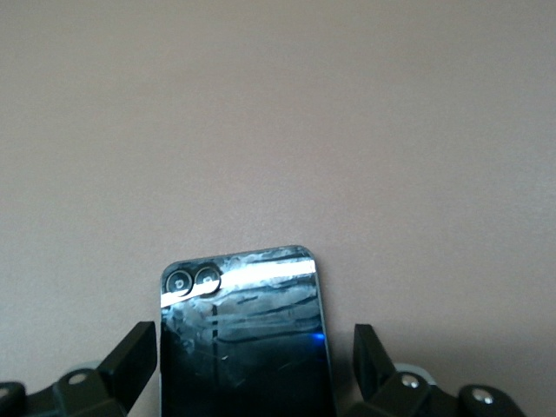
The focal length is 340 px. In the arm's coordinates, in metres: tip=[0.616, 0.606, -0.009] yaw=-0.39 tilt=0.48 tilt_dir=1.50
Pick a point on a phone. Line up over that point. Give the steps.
Phone: at (244, 347)
Spot straight below the gripper: (258, 332)
Gap right in the image: about -0.001 m
Gap up in the image: about -0.006 m
Image right, in the arm's axes = (cos(yaw), sin(yaw)) = (cos(-0.39), sin(-0.39)) = (0.925, -0.380)
Image up, in the arm's axes = (-sin(yaw), cos(yaw)) = (0.380, 0.925)
Move = gap right * image right + gap up * image up = -0.001 * (0.925, -0.380) + (-0.006) * (0.380, 0.925) = (-0.003, -0.005) m
Goal = tip + move = (0.616, 0.606) + (-0.003, -0.005) = (0.613, 0.601) m
Length of the move = sqrt((-0.003)^2 + (-0.005)^2) = 0.006 m
Already lined up (within 0.02 m)? 0.006 < 0.02, so yes
